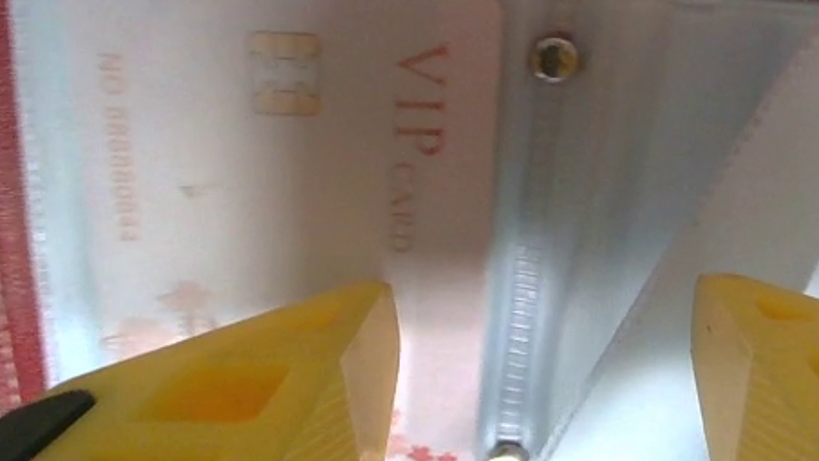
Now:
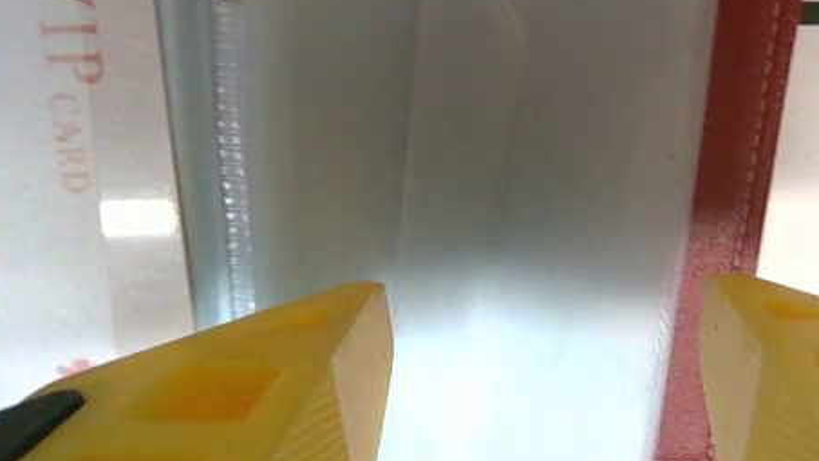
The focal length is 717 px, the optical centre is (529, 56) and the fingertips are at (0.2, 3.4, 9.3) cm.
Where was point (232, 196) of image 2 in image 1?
[525, 260]
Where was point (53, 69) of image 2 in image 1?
[399, 140]
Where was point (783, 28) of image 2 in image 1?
out of view
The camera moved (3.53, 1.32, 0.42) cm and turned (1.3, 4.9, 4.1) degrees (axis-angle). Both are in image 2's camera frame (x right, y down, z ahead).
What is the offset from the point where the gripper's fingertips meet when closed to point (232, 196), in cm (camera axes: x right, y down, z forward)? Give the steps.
Same point in image 1: (525, 260)
Lens distortion: small
Without the rotation = (525, 260) rotated by (-1.3, -4.9, -4.1) degrees = (479, 280)
Disparity in x = 479 - 232 = 247 px
Pixels from centre = 479 - 529 = -50 px
Depth = (focal length × move right - pixels from centre × move ahead) / disparity = (717 × 3.53 - (-50) × 0.42) / 247 = (2531.01 - (-21)) / 247 = 2552.01 / 247 = 10.3 cm
Right of the camera = (x - centre x) × depth / focal length = (232 - 529) × 10.3 / 717 = -4.3 cm
Down from the camera = (y - centre y) × depth / focal length = (196 - 56) × 10.3 / 717 = 2.0 cm
Offset = (right, down, depth) - fingertips = (-4.3, 2.0, 10.3) - (0.2, 3.4, 9.3) = (-4.5, -1.4, 1.0) cm
Between the fingers? no
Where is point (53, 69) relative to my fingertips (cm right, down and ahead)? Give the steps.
Same point in image 1: (399, 140)
Lens distortion: small
Without the rotation = (399, 140) rotated by (-1.3, -4.9, -4.1) degrees = (341, 170)
Disparity in x = 341 - 53 = 288 px
Pixels from centre = 341 - 529 = -188 px
Depth = (focal length × move right - pixels from centre × move ahead) / disparity = (717 × 3.53 - (-188) × 0.42) / 288 = (2531.01 - (-78.96)) / 288 = 2609.97 / 288 = 9.1 cm
Right of the camera = (x - centre x) × depth / focal length = (53 - 529) × 9.1 / 717 = -6.0 cm
Down from the camera = (y - centre y) × depth / focal length = (69 - 56) × 9.1 / 717 = 0.2 cm
Offset = (right, down, depth) - fingertips = (-6.0, 0.2, 9.1) - (0.2, 3.4, 9.3) = (-6.2, -3.2, -0.2) cm
Between the fingers? no
